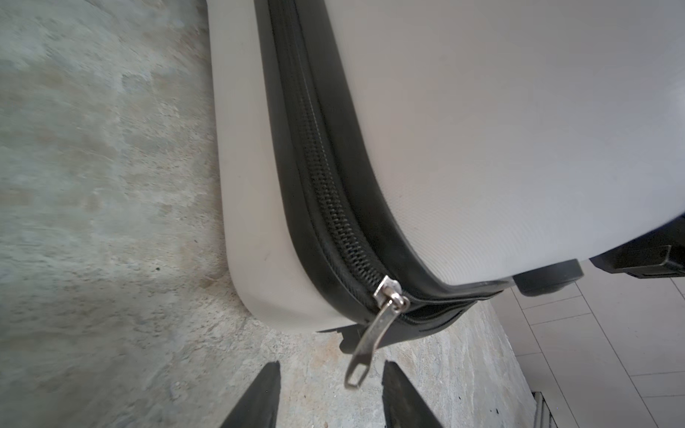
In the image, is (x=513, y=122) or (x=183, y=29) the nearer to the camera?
(x=513, y=122)

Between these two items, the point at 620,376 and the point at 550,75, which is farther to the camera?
the point at 620,376

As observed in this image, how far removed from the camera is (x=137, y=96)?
0.172m

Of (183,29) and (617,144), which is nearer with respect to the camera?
(617,144)

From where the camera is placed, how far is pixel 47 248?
106 millimetres

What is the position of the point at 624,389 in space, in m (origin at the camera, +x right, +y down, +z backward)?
(0.616, 0.358, -0.548)

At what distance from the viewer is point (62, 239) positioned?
111mm

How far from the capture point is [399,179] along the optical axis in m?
0.085

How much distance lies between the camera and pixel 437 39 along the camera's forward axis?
7.7cm

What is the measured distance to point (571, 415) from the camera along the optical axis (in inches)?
23.18

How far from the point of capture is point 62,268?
10.7 centimetres

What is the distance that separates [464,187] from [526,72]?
30 mm

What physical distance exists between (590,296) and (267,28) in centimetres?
83.0

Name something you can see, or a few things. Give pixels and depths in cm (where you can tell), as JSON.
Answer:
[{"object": "black zipper band", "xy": [326, 195]}, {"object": "silver metal slider", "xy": [390, 292], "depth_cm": 8.8}]

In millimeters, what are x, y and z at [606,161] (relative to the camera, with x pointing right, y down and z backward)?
(68, -12, -69)

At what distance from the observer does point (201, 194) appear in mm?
173

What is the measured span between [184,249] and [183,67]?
0.157 meters

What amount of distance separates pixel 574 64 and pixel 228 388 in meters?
0.185
